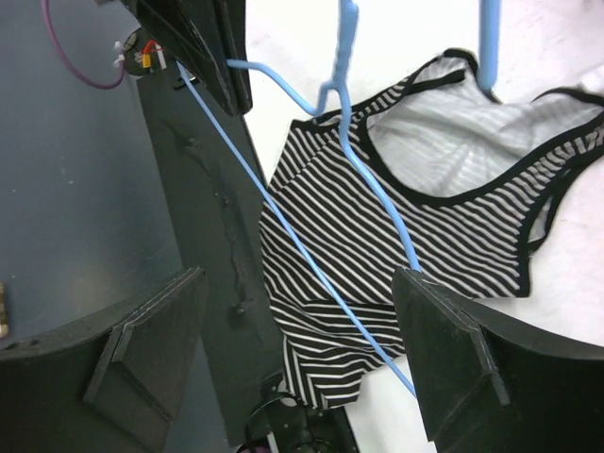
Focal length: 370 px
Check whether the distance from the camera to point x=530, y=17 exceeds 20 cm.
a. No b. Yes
b
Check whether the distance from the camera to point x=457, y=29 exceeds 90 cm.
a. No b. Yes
a
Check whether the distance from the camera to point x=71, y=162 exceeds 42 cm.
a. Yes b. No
a
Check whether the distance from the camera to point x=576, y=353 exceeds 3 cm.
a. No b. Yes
b
